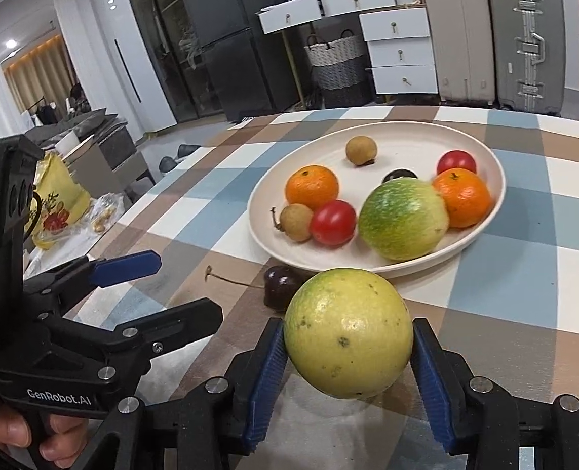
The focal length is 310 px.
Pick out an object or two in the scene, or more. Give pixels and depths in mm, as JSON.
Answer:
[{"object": "yellow-green round fruit", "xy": [348, 331], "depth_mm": 94}, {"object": "cream plate", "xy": [485, 154], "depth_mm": 235}]

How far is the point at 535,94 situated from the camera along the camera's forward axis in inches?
46.25

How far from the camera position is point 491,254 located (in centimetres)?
19.0

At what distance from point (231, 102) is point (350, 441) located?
106.23 inches

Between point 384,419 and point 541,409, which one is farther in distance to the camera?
point 384,419

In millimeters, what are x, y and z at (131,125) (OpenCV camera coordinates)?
(-2147, -1432, 3567)

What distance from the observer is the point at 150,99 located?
10.602 ft

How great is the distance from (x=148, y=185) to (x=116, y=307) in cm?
205.9

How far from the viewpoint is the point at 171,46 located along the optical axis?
8.362 ft

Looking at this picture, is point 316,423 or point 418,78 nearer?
point 316,423

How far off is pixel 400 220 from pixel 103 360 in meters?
0.17

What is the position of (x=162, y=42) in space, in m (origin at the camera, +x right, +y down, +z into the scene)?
(-1.397, -1.944, 2.557)

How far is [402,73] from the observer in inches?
64.20

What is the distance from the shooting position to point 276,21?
1.75 metres

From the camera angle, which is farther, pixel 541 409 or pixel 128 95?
pixel 128 95

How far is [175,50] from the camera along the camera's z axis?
2.57 m

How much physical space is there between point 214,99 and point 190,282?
2.90 m

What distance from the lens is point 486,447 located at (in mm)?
46
